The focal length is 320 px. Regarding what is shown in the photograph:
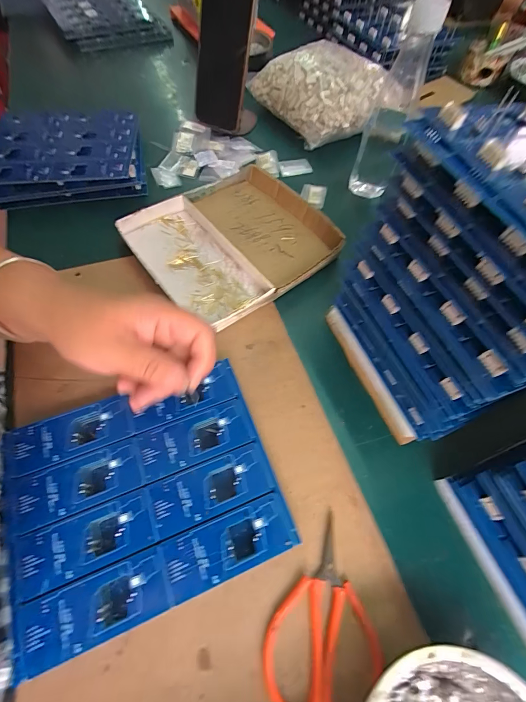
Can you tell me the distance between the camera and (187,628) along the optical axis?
0.724ft

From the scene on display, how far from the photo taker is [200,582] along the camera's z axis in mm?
219

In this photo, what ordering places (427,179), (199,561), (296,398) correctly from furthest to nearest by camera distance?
(296,398)
(199,561)
(427,179)

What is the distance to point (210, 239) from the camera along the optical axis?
0.401 metres

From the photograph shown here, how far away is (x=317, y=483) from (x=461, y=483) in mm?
111

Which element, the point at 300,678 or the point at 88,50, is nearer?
the point at 300,678

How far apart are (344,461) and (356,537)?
2.30 inches

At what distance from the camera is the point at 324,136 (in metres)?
0.495

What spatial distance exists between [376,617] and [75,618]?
20.5 centimetres

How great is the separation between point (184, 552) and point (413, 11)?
0.547 meters

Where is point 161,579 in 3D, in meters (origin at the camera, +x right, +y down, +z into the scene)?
(-0.070, 0.157, 0.218)

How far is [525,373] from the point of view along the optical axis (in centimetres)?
18.2

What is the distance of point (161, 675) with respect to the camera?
209 mm

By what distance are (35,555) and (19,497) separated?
44 millimetres

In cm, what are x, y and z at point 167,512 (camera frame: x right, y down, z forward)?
(-7.2, 12.1, 23.8)

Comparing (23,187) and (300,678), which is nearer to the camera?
(300,678)

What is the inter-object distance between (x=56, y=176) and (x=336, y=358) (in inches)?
16.31

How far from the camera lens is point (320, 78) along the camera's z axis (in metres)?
0.480

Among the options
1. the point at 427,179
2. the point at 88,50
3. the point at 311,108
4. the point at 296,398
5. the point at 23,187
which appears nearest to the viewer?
the point at 427,179

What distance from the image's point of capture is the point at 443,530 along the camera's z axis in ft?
0.841

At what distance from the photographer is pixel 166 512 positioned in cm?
23.8

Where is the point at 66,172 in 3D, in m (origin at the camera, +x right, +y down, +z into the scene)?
(-0.246, -0.223, 0.396)

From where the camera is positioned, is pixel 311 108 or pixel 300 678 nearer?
pixel 300 678
